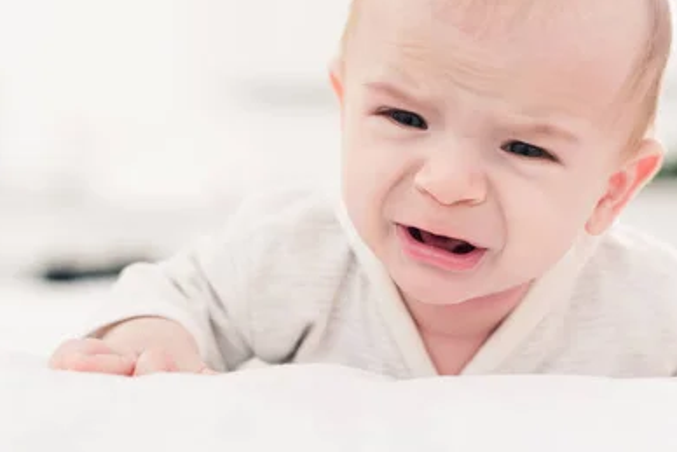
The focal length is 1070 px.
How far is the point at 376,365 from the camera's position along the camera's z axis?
3.05 feet

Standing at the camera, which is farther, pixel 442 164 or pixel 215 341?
pixel 215 341

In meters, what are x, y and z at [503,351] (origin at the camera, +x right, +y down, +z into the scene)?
(0.14, 0.11, 0.90)

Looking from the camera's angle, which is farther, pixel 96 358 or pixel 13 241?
pixel 13 241

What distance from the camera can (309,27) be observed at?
396 cm

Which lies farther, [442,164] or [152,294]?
[152,294]

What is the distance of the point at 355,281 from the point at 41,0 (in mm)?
3506

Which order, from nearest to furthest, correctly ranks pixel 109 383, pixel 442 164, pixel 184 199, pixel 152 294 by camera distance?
1. pixel 109 383
2. pixel 442 164
3. pixel 152 294
4. pixel 184 199

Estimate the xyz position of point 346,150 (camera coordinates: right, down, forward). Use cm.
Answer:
(1, -6, 80)

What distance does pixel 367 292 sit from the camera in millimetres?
945

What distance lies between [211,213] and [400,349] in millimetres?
2835

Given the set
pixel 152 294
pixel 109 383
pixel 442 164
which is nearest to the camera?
pixel 109 383

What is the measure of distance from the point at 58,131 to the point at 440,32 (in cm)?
359

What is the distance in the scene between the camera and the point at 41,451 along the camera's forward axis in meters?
0.48

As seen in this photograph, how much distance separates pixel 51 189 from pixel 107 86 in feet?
1.75

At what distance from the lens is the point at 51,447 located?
0.48m

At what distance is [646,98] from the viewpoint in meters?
0.79

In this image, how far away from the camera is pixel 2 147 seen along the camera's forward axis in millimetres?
4105

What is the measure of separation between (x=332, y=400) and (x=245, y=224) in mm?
513

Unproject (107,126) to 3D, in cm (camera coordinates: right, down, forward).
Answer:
(-87, -38, 411)

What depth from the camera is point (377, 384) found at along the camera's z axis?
21.9 inches

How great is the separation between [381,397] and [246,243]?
47 cm

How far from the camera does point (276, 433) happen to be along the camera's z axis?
1.58 ft
